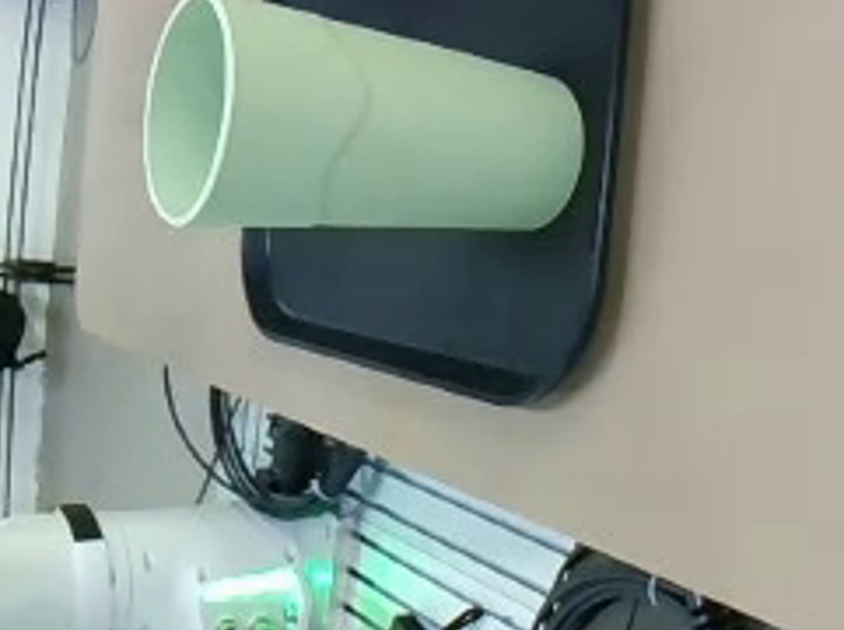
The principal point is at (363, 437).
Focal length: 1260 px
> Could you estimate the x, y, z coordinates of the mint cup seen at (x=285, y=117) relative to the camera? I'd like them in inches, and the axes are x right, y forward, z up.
-1.1, 16.5, 4.5
